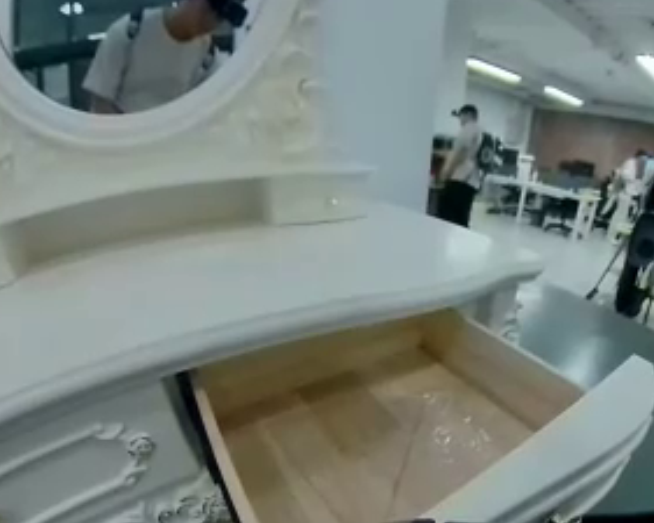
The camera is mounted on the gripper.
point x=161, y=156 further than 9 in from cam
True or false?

true

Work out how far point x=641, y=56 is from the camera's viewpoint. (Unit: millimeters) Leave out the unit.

2568

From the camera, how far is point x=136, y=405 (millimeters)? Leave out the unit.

276

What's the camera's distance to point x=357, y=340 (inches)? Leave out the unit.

17.0

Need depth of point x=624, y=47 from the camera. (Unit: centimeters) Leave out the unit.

280.4

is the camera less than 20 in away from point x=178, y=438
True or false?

true

